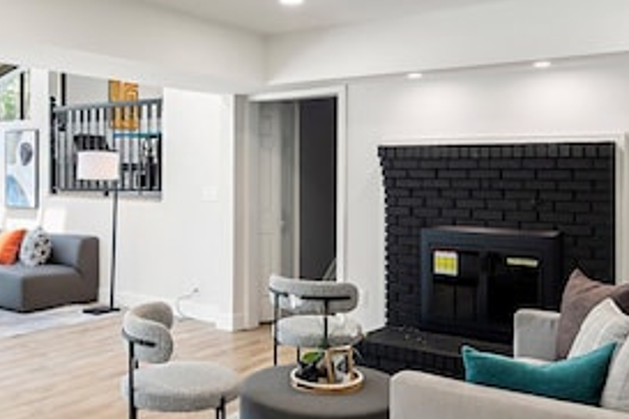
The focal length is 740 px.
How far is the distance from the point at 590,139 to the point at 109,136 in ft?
16.4

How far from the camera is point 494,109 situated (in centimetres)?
530

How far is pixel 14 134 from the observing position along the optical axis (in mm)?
8762

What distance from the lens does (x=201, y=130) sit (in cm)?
691

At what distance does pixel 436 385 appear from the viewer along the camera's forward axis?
90.8 inches

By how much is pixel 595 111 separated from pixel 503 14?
87cm

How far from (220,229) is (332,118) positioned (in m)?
1.73

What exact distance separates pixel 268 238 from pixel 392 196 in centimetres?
170

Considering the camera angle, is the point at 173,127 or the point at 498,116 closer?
the point at 498,116

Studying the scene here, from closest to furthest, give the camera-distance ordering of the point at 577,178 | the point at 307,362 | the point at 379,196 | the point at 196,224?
the point at 307,362 → the point at 577,178 → the point at 379,196 → the point at 196,224

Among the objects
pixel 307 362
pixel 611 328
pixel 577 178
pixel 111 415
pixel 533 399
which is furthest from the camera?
pixel 577 178

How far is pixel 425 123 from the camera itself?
18.3ft

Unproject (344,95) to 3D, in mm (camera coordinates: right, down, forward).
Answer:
(220, -904, 5947)

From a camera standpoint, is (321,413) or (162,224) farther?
(162,224)

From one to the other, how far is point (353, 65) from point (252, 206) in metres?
1.78

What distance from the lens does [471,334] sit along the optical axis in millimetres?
5117

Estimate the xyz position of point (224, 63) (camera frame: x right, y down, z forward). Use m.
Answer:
(-0.69, -1.10, 5.56)

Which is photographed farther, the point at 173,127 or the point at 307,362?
the point at 173,127

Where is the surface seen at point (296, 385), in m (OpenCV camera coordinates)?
(-0.09, 0.81, 3.36)

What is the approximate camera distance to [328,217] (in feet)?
24.9

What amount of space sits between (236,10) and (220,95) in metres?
1.57

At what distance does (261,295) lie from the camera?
6829 mm

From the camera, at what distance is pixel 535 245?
16.0ft
